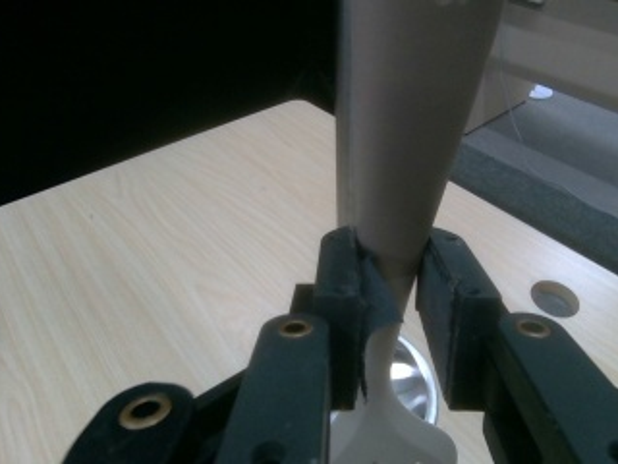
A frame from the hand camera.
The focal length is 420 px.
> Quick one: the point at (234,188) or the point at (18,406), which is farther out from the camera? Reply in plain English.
It would be the point at (234,188).
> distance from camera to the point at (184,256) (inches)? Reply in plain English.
Maybe 19.2 in.
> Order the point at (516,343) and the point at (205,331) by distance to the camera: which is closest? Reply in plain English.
I'd say the point at (516,343).
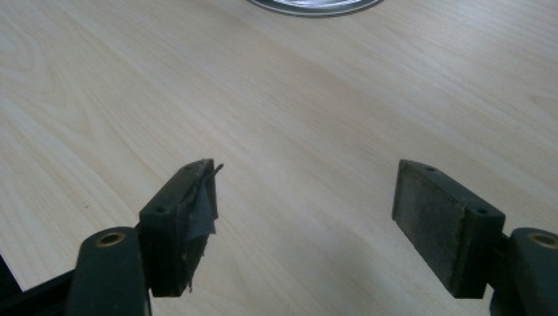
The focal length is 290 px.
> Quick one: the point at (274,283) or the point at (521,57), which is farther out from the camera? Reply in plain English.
It would be the point at (521,57).
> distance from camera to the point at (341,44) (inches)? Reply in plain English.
Maybe 7.7 in.
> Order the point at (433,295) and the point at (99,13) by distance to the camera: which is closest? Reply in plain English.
I'd say the point at (433,295).
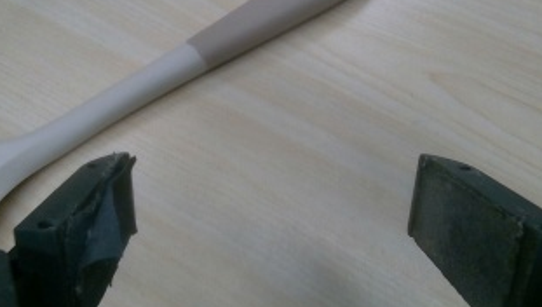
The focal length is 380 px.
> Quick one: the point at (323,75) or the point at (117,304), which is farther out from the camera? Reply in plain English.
It would be the point at (323,75).
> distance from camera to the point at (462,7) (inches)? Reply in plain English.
Maybe 8.0 in.
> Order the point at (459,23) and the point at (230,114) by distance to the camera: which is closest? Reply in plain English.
I'd say the point at (230,114).
